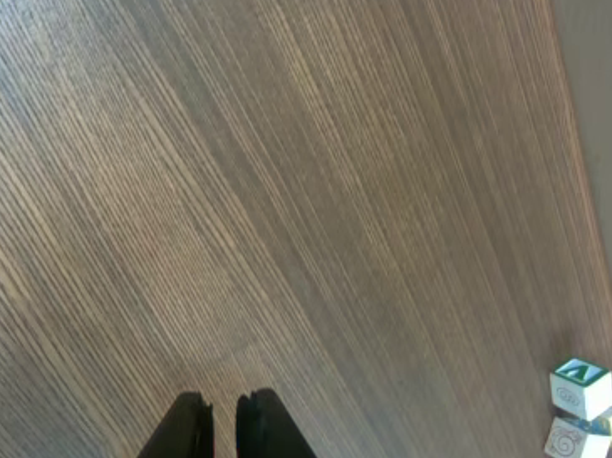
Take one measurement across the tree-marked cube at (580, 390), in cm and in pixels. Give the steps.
Physical size ≈ 3.9 cm
Opposite edges: (573, 413), (590, 364)
Apparent size = √((590 − 573)² + (413 − 364)²) = 52 px
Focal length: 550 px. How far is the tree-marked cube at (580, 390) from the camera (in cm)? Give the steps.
Distance from the camera = focal length × physical size / apparent size = 550 × 3.9 / 52 = 41.2 cm
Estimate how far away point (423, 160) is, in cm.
33.4
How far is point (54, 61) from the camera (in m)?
0.24
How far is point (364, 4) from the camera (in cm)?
30.0
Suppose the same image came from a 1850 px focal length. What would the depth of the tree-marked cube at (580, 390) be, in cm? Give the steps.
Distance from the camera = focal length × physical size / apparent size = 1850 × 3.9 / 52 = 138.8 cm
